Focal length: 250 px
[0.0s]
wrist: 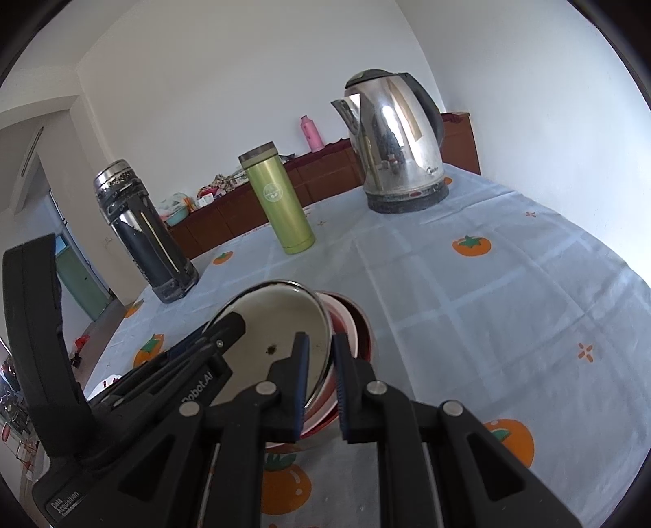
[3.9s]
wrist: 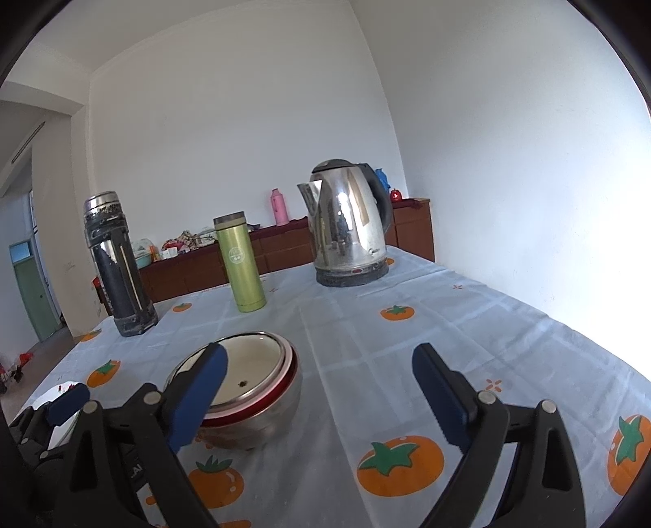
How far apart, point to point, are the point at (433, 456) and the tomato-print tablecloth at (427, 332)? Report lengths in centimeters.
16.8 centimeters.

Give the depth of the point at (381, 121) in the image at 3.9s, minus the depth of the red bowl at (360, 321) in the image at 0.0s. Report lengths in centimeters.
210.8 centimeters.

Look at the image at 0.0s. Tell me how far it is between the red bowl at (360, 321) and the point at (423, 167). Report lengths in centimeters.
31.7 centimeters.

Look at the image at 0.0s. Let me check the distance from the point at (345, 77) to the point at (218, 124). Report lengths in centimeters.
129.3 centimeters.

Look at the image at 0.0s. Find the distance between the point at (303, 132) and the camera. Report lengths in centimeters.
204.9 centimeters.

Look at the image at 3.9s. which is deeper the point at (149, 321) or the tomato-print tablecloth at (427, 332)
The point at (149, 321).

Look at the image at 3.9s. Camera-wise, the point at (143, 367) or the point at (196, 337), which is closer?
The point at (143, 367).

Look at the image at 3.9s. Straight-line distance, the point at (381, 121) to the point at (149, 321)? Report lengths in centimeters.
276.7 centimeters.

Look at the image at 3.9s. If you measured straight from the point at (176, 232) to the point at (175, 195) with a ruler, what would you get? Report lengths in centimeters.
39.5 centimeters.

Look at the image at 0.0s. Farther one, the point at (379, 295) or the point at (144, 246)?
The point at (144, 246).

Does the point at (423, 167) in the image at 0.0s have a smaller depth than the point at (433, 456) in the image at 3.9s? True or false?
False.

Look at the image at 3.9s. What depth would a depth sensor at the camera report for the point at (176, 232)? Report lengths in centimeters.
231.7 centimeters.

